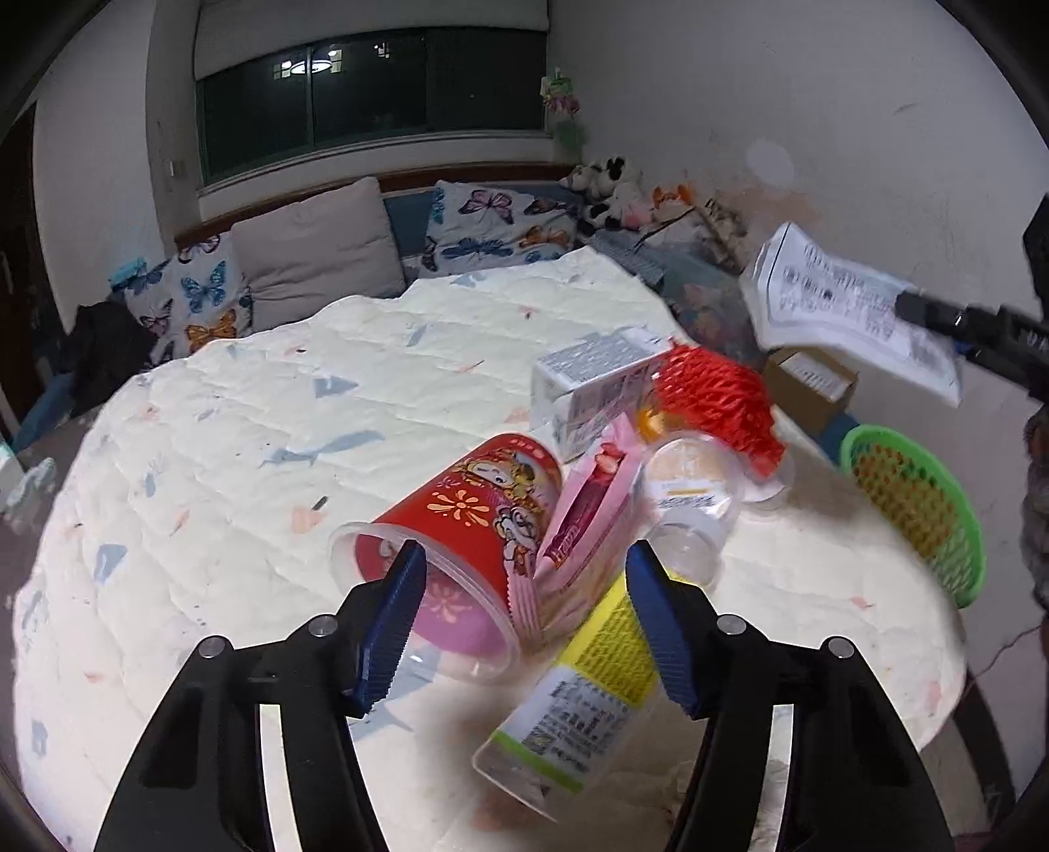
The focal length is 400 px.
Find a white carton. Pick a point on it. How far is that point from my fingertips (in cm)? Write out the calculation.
Where the fingertips would meet: pixel (522, 551), depth ~ 13.1 cm
White carton: pixel (591, 387), depth ~ 24.8 cm
Ahead = object depth - fingertip depth = 24.8 - 13.1 = 11.7 cm
Right of the fingertips ~ 4.3 cm
Down from the fingertips ~ -7.1 cm
Distance = sqrt(ahead**2 + right**2 + down**2) = sqrt(11.7**2 + 4.3**2 + (-7.1)**2) = 14.3 cm
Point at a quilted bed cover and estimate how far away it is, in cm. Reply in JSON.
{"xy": [276, 426], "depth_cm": 31.2}
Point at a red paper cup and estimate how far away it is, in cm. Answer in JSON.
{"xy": [479, 525], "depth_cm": 15.3}
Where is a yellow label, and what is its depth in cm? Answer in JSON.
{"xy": [591, 662], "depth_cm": 13.1}
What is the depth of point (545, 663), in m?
0.180
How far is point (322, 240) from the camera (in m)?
1.185
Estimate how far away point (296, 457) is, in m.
0.285
